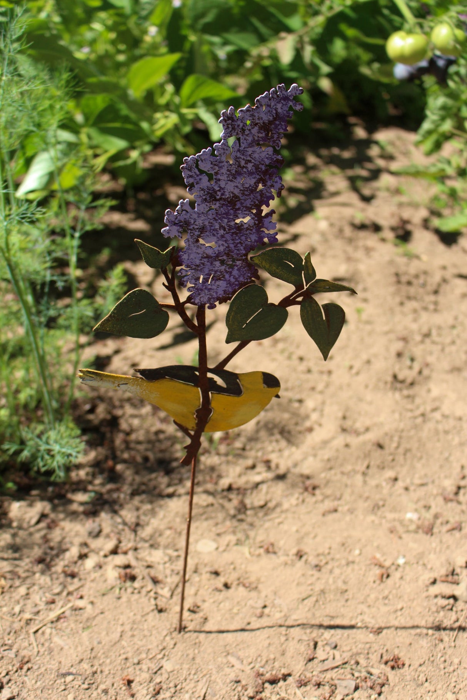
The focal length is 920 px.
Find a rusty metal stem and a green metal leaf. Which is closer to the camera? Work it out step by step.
Rusty metal stem: pixel (187, 542), depth: about 76.3 cm
Green metal leaf: pixel (136, 316), depth: about 65.6 cm
Comparison: 65.6 < 76.3
Closer: green metal leaf
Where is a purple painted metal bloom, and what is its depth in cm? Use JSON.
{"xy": [232, 198], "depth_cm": 64.0}
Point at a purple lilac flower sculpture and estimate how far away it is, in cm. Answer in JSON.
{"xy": [222, 278], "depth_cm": 66.0}
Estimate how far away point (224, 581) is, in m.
0.844
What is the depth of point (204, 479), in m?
0.953
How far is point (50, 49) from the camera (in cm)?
112.2
